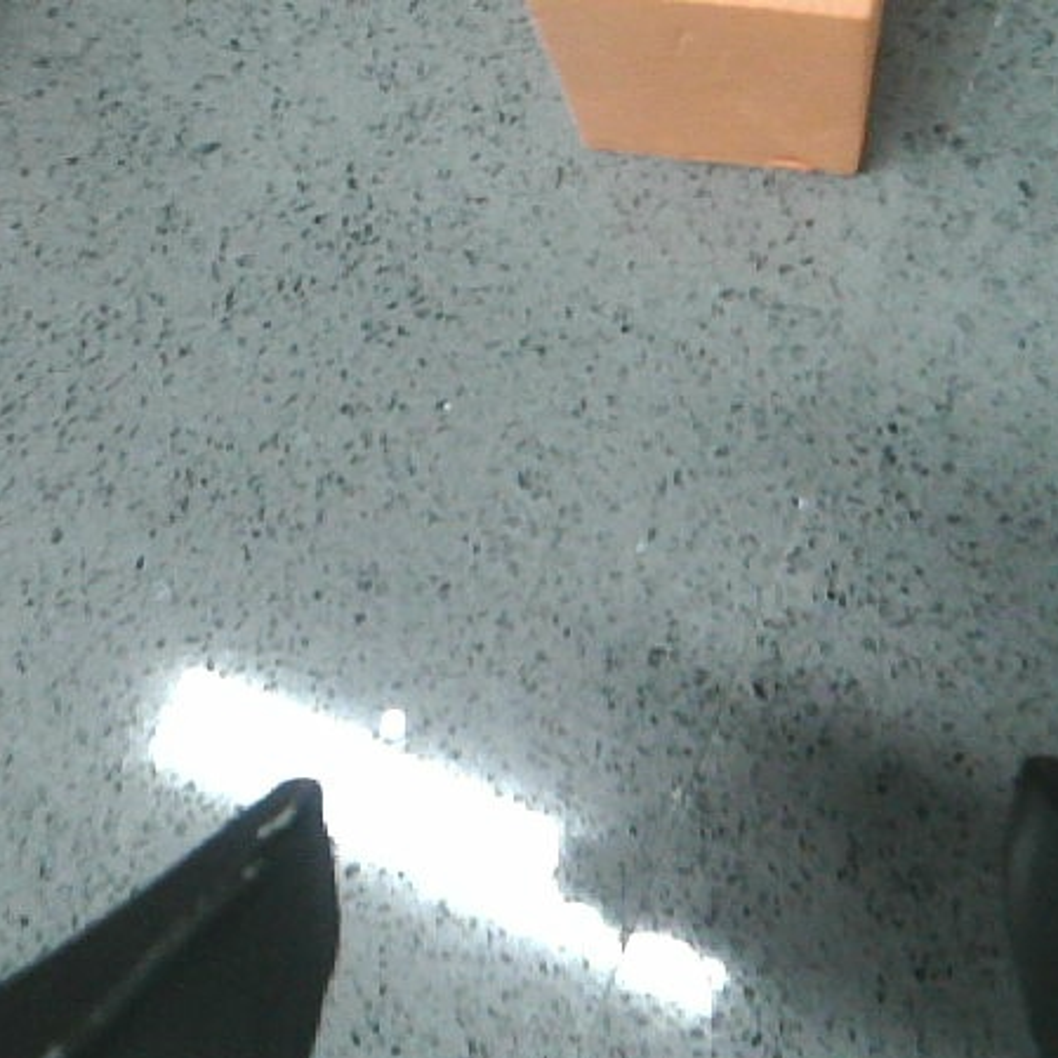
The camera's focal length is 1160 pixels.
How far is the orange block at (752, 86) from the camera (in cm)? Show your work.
Actual size ≈ 5.9 cm
Endpoints: (564, 86), (870, 86)
Size in pixels = 870 − 564 = 306 px
Depth = focal length × actual size ÷ size in pixels = 1160 × 5.9 ÷ 306 = 22.4 cm
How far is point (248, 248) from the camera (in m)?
0.258
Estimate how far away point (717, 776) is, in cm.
23.1
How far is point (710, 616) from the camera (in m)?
0.236
